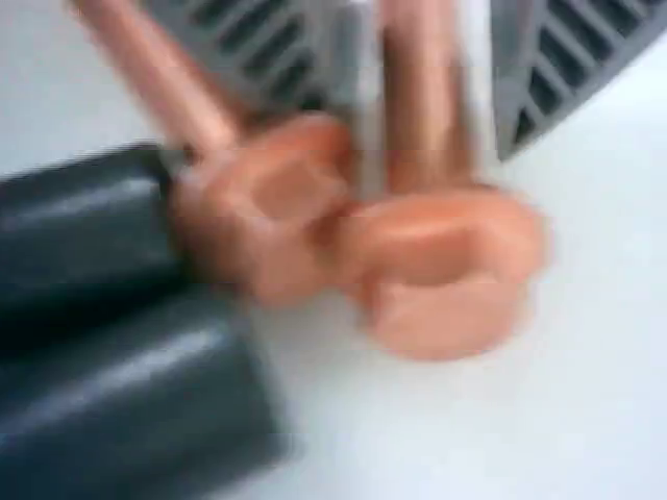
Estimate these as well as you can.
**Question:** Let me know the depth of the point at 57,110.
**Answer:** approx. 122 mm

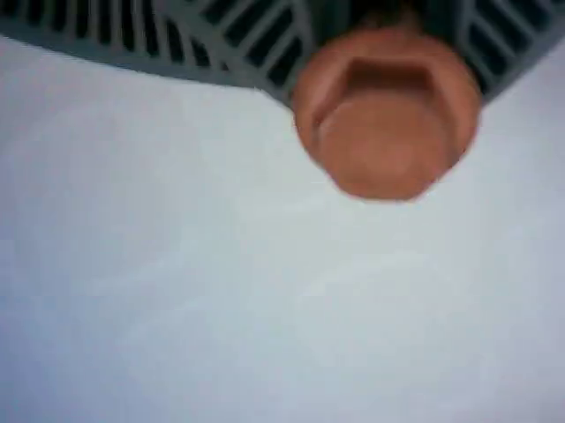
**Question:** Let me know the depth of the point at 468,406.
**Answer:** approx. 203 mm

